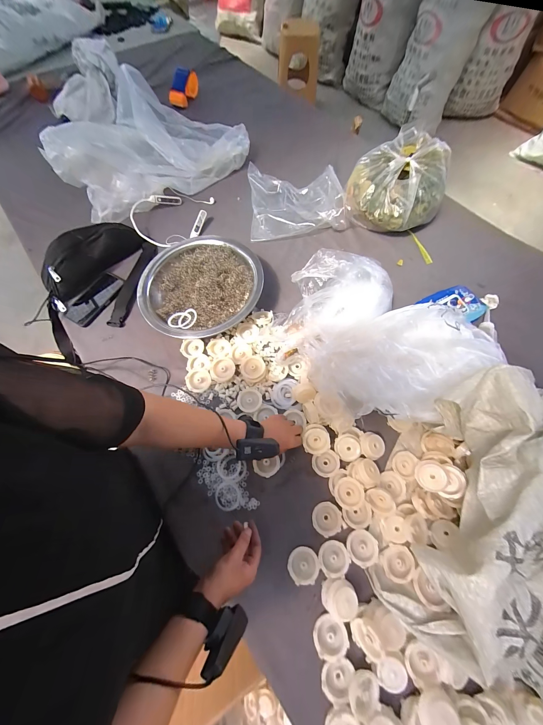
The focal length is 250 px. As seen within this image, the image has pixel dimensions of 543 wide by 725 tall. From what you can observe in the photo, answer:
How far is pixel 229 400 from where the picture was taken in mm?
577

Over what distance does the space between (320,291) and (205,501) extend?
1.664ft

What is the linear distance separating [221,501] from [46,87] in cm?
181.9

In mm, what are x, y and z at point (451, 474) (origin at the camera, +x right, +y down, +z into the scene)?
(341, 212, 474)

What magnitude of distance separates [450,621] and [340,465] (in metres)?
0.250

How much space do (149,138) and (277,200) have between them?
0.527m

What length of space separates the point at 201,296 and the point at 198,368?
194 mm

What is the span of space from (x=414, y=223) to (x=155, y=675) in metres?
1.042

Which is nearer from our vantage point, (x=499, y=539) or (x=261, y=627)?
(x=499, y=539)

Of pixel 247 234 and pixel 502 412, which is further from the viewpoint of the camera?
pixel 247 234

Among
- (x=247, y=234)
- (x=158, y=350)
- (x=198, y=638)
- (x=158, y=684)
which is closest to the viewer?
(x=158, y=684)

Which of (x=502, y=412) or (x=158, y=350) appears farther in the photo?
(x=158, y=350)

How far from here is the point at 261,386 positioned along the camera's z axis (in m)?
0.579

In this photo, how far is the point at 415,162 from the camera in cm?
67.0

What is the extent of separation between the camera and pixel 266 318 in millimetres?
639

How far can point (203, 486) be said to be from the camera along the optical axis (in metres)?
0.511

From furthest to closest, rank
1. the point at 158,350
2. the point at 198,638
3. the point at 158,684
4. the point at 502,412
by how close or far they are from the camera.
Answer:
the point at 158,350 > the point at 502,412 > the point at 198,638 > the point at 158,684

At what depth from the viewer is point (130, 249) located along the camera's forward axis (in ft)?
2.463

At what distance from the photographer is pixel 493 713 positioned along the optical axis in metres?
0.371

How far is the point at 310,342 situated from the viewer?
0.521 m

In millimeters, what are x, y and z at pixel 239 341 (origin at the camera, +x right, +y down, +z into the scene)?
(-81, -53, 628)

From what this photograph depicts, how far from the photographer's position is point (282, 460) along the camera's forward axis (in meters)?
0.526

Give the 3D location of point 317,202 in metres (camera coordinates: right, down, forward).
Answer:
(0.145, -0.511, 0.797)
